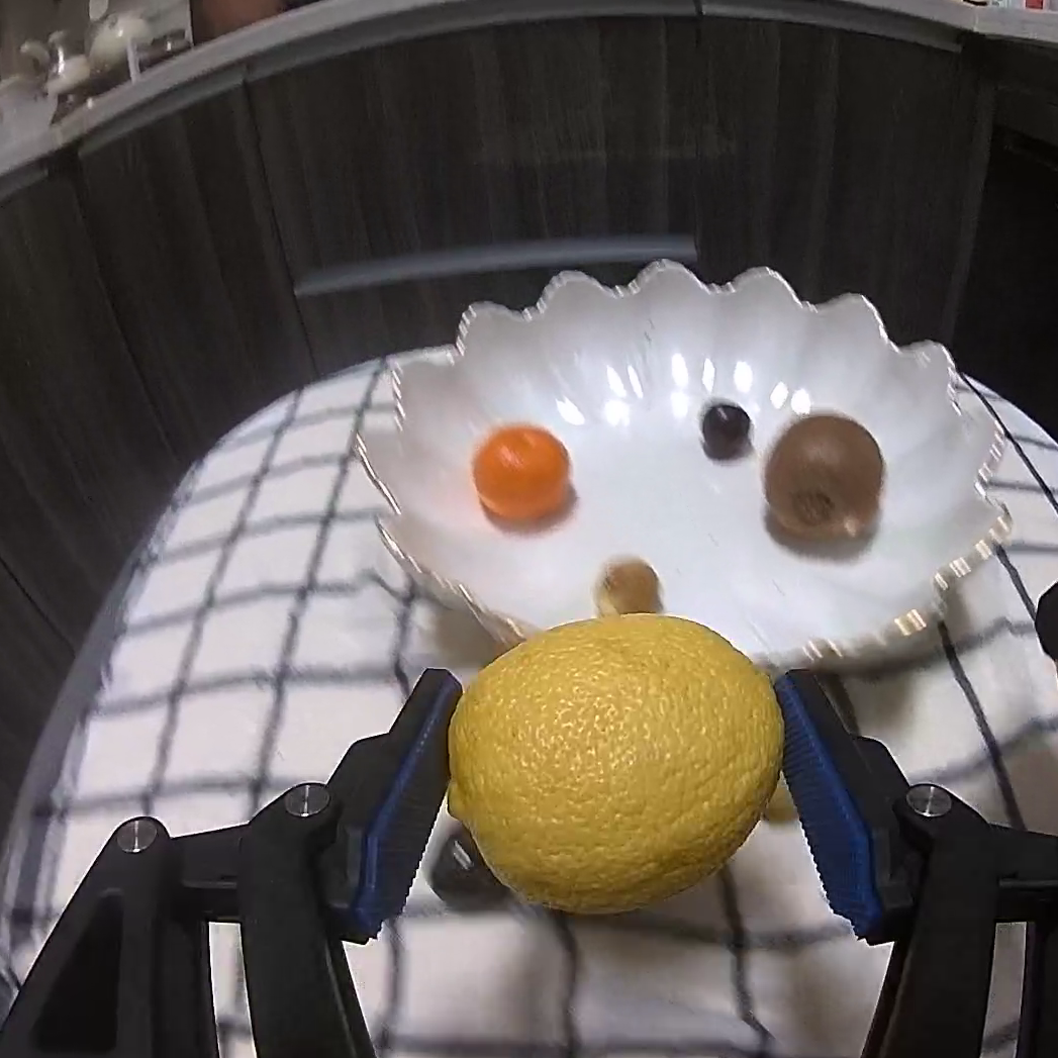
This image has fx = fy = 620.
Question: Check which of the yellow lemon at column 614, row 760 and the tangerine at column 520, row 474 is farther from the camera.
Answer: the tangerine

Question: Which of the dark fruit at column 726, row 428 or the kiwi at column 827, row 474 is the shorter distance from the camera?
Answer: the kiwi

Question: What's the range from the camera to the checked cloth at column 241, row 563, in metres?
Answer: roughly 0.296 m

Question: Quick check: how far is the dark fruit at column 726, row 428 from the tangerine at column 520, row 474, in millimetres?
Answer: roughly 111 mm

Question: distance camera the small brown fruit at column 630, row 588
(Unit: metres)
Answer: roughly 0.244 m

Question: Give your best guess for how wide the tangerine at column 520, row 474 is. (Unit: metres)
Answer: roughly 0.045 m

